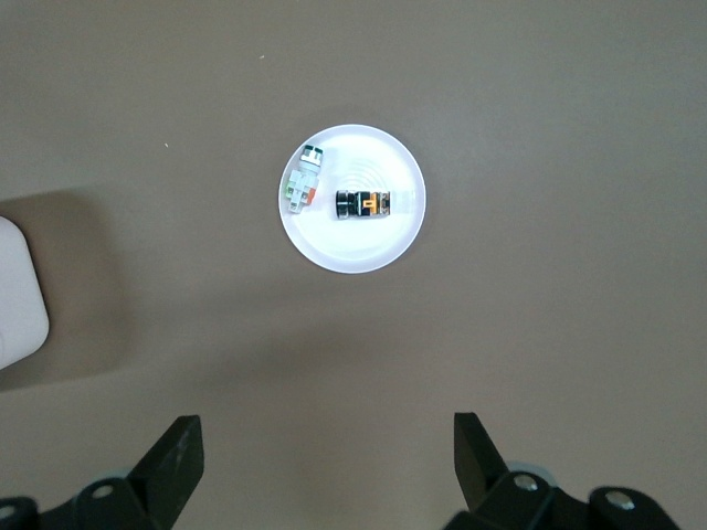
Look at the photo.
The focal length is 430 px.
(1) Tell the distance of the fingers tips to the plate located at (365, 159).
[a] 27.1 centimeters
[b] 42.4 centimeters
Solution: [b] 42.4 centimeters
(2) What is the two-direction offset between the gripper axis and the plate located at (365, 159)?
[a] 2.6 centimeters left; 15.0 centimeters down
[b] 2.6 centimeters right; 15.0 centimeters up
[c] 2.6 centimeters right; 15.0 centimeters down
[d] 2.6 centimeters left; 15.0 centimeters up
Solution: [b] 2.6 centimeters right; 15.0 centimeters up
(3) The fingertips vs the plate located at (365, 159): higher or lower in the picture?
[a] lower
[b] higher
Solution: [a] lower
